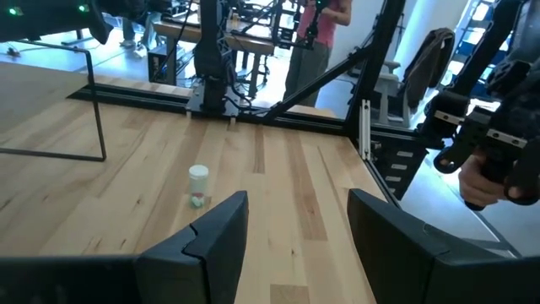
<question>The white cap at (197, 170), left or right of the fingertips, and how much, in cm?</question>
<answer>left: 11.7 centimetres</answer>
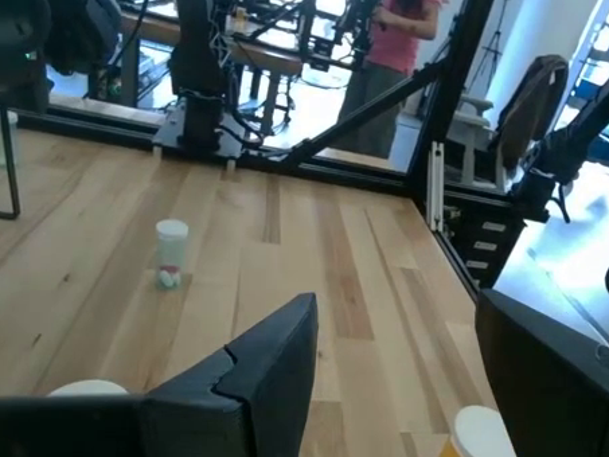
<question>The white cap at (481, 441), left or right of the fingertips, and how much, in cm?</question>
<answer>right: 6.5 centimetres</answer>
